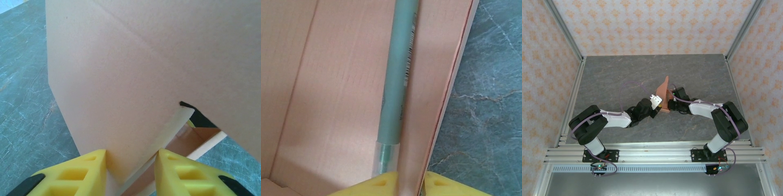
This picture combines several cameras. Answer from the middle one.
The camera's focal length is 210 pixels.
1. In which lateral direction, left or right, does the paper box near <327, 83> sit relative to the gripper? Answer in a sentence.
Aligning the TCP with the paper box near <327, 83> requires a shift to the left.
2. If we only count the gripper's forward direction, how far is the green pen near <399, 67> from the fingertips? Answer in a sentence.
In the gripper's forward direction, the gap from the tips to the green pen near <399, 67> measures 0.035 m.
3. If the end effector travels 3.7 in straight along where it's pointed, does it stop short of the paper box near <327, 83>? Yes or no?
no
